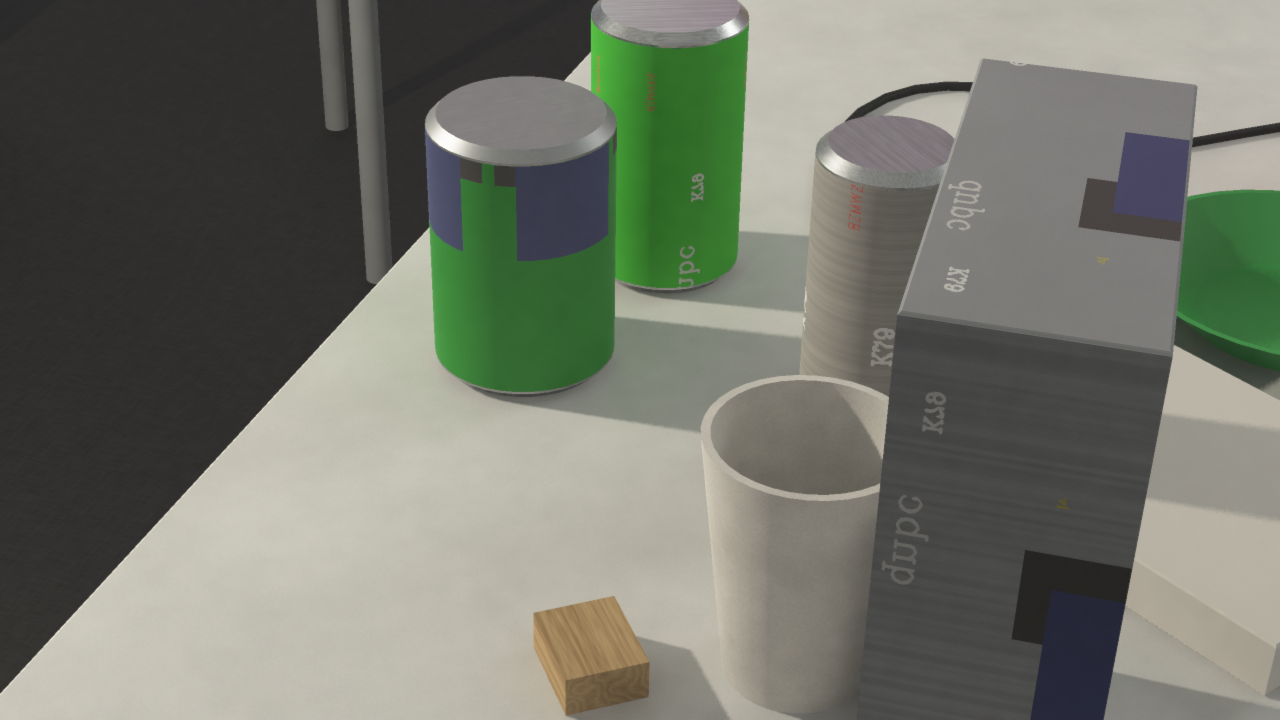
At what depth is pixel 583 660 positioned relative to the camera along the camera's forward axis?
0.64 metres

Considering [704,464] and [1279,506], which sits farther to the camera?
[1279,506]

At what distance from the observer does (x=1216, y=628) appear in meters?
0.66

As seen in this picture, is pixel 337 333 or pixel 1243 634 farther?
pixel 337 333

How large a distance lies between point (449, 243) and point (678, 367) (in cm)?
11.3

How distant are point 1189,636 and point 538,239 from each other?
27.7 centimetres

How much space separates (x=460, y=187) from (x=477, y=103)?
0.04 m

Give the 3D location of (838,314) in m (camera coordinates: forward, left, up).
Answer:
(0.702, -0.071, 0.016)

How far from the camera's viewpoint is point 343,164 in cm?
232.4

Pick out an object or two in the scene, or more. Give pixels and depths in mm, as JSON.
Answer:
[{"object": "box", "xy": [1028, 398], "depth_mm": 442}, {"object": "block", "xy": [591, 655], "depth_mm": 638}]

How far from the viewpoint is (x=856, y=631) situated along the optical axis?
622 mm

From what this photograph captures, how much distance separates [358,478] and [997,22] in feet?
1.80

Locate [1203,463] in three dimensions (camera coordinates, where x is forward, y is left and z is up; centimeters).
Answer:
(72.3, -20.6, -3.8)

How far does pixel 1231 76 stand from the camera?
3.512 ft

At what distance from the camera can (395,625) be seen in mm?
672

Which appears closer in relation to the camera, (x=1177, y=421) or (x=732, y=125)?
(x=1177, y=421)

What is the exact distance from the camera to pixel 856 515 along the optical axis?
58.6 cm

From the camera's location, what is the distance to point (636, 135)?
2.695 feet
